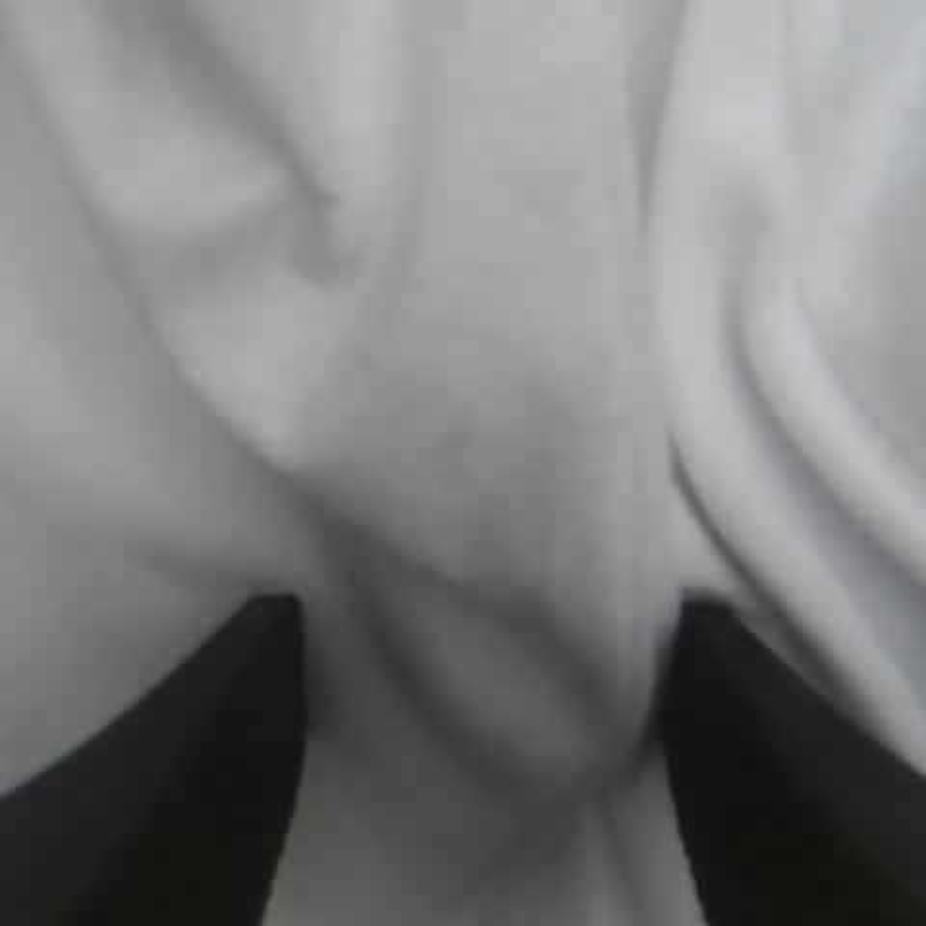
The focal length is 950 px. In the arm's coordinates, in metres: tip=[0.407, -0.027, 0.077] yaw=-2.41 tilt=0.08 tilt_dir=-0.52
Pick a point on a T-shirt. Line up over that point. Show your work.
T-shirt: pixel (442, 290)
Spot straight below the gripper: (486, 668)
Gap right in the image: about -0.006 m
Gap up in the image: about 0.049 m
Image right, in the arm's axes = (cos(yaw), sin(yaw)) = (cos(-2.41), sin(-2.41)) = (-0.744, -0.668)
Image up, in the arm's axes = (-sin(yaw), cos(yaw)) = (0.668, -0.744)
Move = gap right * image right + gap up * image up = -0.006 * (-0.744, -0.668) + 0.049 * (0.668, -0.744) = (0.037, -0.032) m
New position = tip + move = (0.407, -0.027) + (0.037, -0.032) = (0.444, -0.059) m
Distance to move = sqrt(0.037^2 + (-0.032)^2) = 0.049 m
Lined up before the move (within 0.02 m)? 0.049 >= 0.02, so no
